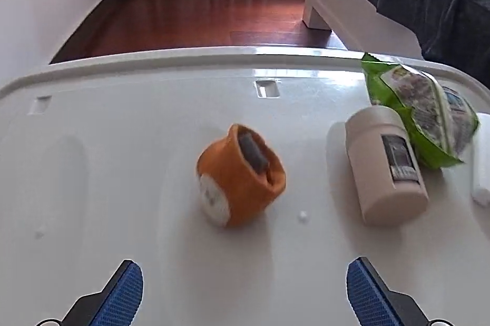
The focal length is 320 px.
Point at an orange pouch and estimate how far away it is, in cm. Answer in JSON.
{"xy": [241, 183], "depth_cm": 17.5}
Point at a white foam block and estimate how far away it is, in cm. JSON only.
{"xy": [487, 156], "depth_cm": 23.3}
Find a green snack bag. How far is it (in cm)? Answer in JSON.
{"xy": [423, 114], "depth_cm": 22.7}
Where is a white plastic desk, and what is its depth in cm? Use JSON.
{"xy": [33, 167], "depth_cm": 21.5}
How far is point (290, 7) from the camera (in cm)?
146.9
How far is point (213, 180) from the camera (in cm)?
18.5
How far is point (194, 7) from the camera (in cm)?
141.4
